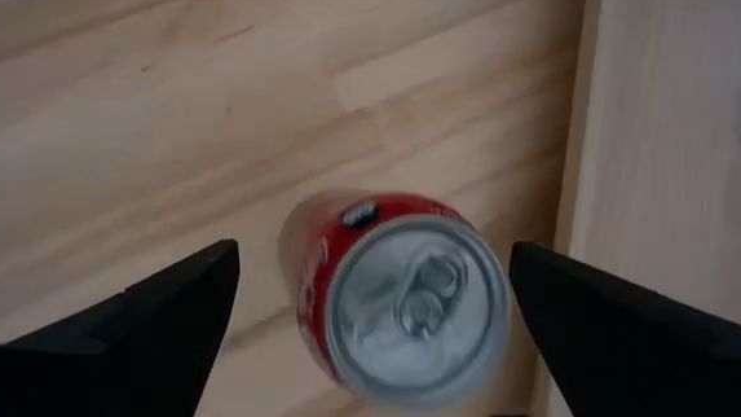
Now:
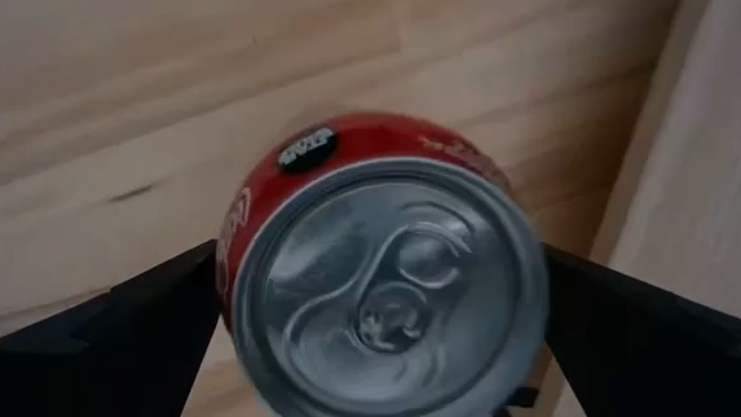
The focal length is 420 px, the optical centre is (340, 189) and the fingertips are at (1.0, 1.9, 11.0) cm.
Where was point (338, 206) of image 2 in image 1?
[382, 248]
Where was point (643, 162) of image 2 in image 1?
[572, 215]
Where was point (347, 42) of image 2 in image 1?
[343, 146]
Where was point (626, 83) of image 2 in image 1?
[551, 158]
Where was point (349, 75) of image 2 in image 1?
[347, 170]
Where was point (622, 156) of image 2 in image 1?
[556, 211]
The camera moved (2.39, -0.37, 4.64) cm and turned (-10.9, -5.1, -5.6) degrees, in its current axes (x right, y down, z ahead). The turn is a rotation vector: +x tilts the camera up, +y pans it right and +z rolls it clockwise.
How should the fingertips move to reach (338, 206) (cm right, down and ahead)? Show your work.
Match in image 1: (382, 248)
Lens distortion: small
Corrected for the turn = (382, 248) rotated by (10.9, 5.1, 5.6) degrees = (418, 174)
Shift in x = 418 - 338 = 80 px
Pixels from centre = 418 - 340 = 78 px
Depth = (focal length · move right - pixels from centre · move ahead) / shift = (420 · 2.39 - 78 · 4.64) / 80 = (1003.8 - 361.92) / 80 = 641.88 / 80 = 8.0 cm
Right of the camera = (x - centre x) · depth / focal length = (338 - 340) · 8.0 / 420 = 0.0 cm
Down from the camera = (y - centre y) · depth / focal length = (206 - 189) · 8.0 / 420 = 0.3 cm
From the fingertips = (right, down, depth) - fingertips = (0.0, 0.3, 8.0) - (1.0, 1.9, 11.0) = (-1.0, -1.6, -3.0) cm
Between the fingers? no
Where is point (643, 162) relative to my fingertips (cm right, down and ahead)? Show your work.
Match in image 1: (572, 215)
Lens distortion: small
Corrected for the turn = (572, 215) rotated by (10.9, 5.1, 5.6) degrees = (624, 160)
Shift in x = 624 - 643 = -19 px
Pixels from centre = 624 - 340 = 284 px
Depth = (focal length · move right - pixels from centre · move ahead) / shift = (420 · 2.39 - 284 · 4.64) / (-19) = (1003.8 - 1317.76) / (-19) = -313.96 / (-19) = 16.5 cm
Right of the camera ≈ 12.1 cm
Down from the camera ≈ -1.1 cm
From the fingertips = (right, down, depth) - fingertips = (12.1, -1.1, 16.5) - (1.0, 1.9, 11.0) = (11.1, -3.0, 5.5) cm
Between the fingers? no
